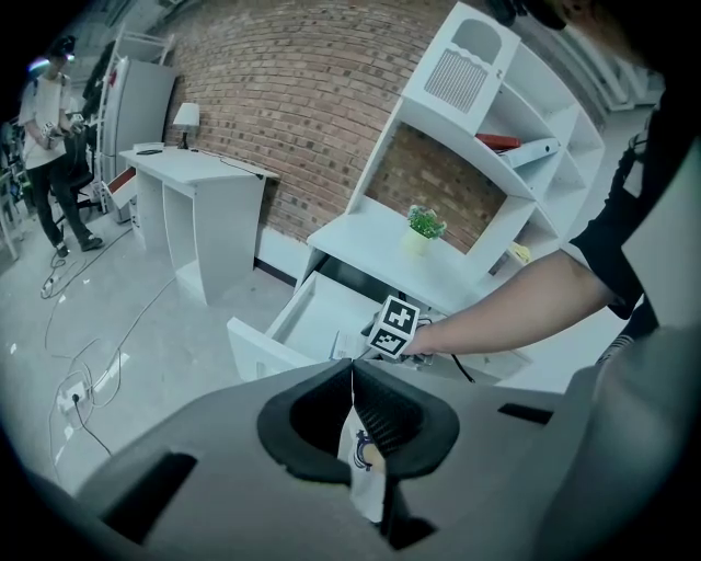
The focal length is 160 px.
Depth to pixel (351, 324), please.
Answer:
0.492m
Give the range difference of pixel (394, 127) relative to pixel (296, 381).
Answer:
0.533m
Looking at this photo, would you say pixel (315, 175) is nearer to the camera than pixel (306, 289)? Return a boolean.
Answer:
False
What is the direct line distance between pixel (306, 289) and pixel (438, 219)?
Answer:
0.864m
In this picture, how far from the camera is pixel (438, 219)?
Answer:
0.876m
How far apart are pixel (296, 381) and pixel (370, 226) in real space, point to point?
Answer:
0.682m
Calculate the distance from pixel (351, 324) to pixel (315, 175).
Answer:
0.876m
From where this photo was taken, how far away is pixel (370, 226)?
Answer:
0.683m
